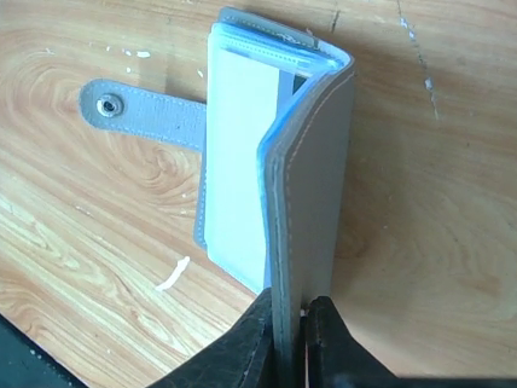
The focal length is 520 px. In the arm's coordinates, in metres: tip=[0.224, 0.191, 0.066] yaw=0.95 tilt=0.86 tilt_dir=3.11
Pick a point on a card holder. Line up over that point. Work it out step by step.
Card holder: pixel (271, 187)
Where the gripper would land: (379, 263)
Gap right in the image ≈ 0.021 m (as if seen from straight overhead; perspective puts the point's pixel left of the landing spot)
Gap up in the image ≈ 0.037 m
Image right, in the arm's axes = (cos(yaw), sin(yaw)) = (cos(0.95), sin(0.95)) = (0.582, 0.813)
Image up, in the arm's axes = (-sin(yaw), cos(yaw)) = (-0.813, 0.582)
Move = gap right · image right + gap up · image up = 0.021 · (0.582, 0.813) + 0.037 · (-0.813, 0.582) = (-0.018, 0.039) m
Target = tip + move = (0.224, 0.191) + (-0.018, 0.039) = (0.206, 0.230) m
Distance to move = √((-0.018)² + 0.039²) = 0.043 m
Lined up to begin with (within 0.02 m)? 0.043 ≥ 0.02, so no
